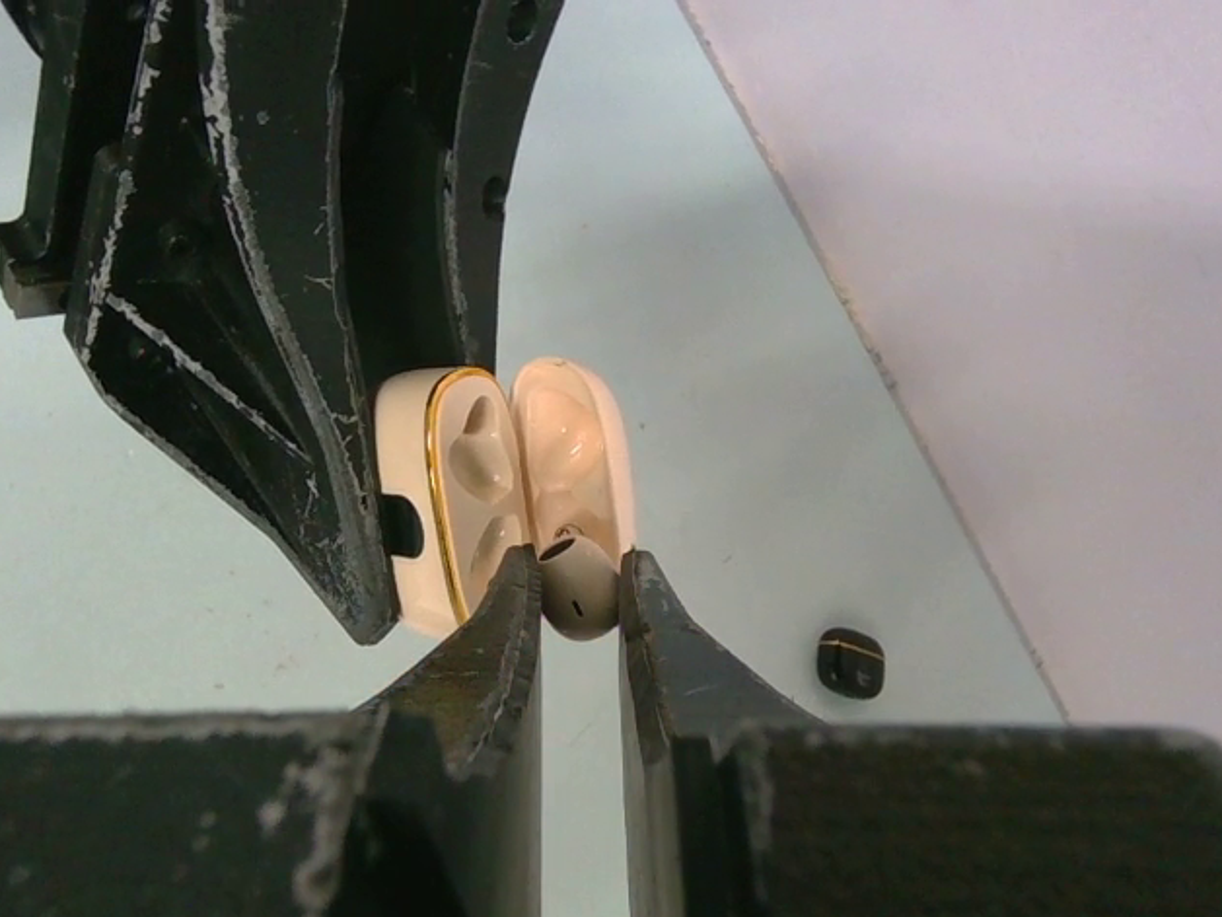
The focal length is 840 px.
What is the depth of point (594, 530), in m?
0.155
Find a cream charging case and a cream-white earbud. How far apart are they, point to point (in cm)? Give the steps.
Cream charging case: at (446, 437), depth ~ 14.4 cm
Cream-white earbud: at (578, 565), depth ~ 14.1 cm
Offset in the image plane ~ 3.2 cm
Depth offset = 14.4 - 14.1 = 0.3 cm
Straight-line distance = sqrt(offset in the image plane**2 + depth offset**2) = sqrt(3.2**2 + 0.3**2) = 3.2 cm
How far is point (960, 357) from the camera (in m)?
0.657
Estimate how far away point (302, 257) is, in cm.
13.6
